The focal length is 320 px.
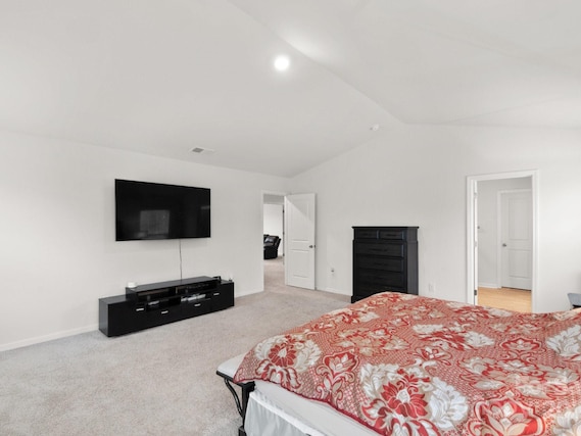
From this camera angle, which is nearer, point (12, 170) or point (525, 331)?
point (525, 331)

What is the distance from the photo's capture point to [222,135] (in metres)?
4.23

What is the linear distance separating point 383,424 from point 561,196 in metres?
3.82

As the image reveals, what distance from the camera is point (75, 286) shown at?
3.81 m

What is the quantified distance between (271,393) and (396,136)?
441cm

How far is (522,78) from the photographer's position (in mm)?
2471

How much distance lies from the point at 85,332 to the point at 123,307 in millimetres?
640

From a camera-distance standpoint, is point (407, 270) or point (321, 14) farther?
point (407, 270)

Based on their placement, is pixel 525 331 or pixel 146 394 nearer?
pixel 525 331

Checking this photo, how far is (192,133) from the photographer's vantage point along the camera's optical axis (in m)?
4.05

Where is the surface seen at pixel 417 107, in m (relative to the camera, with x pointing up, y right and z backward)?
(1.35, 1.55, -3.89)

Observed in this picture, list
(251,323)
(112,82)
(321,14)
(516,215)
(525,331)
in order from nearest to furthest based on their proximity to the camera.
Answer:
(525,331) < (321,14) < (112,82) < (251,323) < (516,215)

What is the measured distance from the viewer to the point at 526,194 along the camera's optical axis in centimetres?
577

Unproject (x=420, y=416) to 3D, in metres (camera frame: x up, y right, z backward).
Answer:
(-0.74, 0.48, -1.18)

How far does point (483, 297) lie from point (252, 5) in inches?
214

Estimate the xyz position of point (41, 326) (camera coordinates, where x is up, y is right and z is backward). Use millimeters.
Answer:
(-1202, -2765, -3582)

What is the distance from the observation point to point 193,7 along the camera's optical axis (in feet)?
7.63

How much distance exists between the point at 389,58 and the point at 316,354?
2.33 meters

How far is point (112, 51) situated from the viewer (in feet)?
8.43

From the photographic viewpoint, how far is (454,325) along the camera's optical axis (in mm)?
2007

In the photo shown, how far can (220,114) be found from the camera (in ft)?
12.3

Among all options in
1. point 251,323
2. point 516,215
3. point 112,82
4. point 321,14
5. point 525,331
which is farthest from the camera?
point 516,215

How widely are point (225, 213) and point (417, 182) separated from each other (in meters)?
3.11
